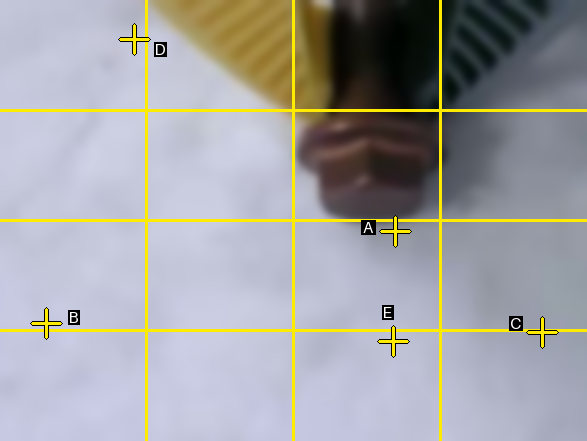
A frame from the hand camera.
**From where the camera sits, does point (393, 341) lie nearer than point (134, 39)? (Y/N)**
Y

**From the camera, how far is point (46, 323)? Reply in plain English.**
The scene depth at point (46, 323) is 4.6 inches.

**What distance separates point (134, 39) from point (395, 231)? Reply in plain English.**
The actual distance between point (134, 39) and point (395, 231) is close to 2.0 inches.

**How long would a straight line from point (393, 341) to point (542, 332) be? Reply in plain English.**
The distance of point (393, 341) from point (542, 332) is about 0.7 inches.

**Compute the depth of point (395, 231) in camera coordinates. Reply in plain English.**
Relative to the camera, point (395, 231) sits at a depth of 4.2 inches.

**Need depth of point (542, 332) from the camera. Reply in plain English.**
Point (542, 332) appears at a camera distance of 3.9 inches.

